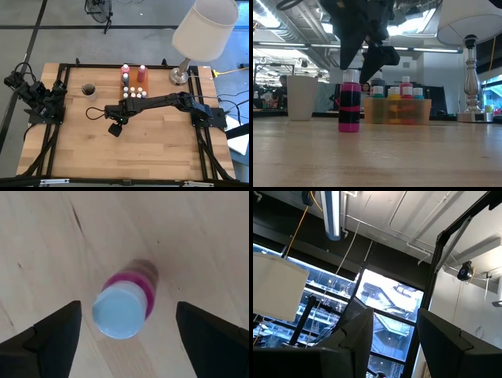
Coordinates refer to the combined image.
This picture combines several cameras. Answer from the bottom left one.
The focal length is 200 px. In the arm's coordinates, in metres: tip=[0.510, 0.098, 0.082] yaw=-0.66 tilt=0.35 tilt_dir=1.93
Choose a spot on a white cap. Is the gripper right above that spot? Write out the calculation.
White cap: pixel (118, 311)
Where the gripper would land: (131, 310)
Error right in the image ≈ -0.005 m
Error up in the image ≈ 0.003 m
Image right, in the arm's axes = (cos(yaw), sin(yaw)) = (cos(-0.66), sin(-0.66)) = (0.790, -0.613)
Image up, in the arm's axes = (-sin(yaw), cos(yaw)) = (0.613, 0.790)
Move = error right × image right + error up × image up = -0.005 × (0.790, -0.613) + 0.003 × (0.613, 0.790) = (-0.002, 0.005) m
Target = tip + move = (0.510, 0.098) + (-0.002, 0.005) = (0.508, 0.103) m
Distance to move = √((-0.002)² + 0.005²) = 0.005 m
Lined up (within 0.02 m)? 0.005 < 0.02, so yes
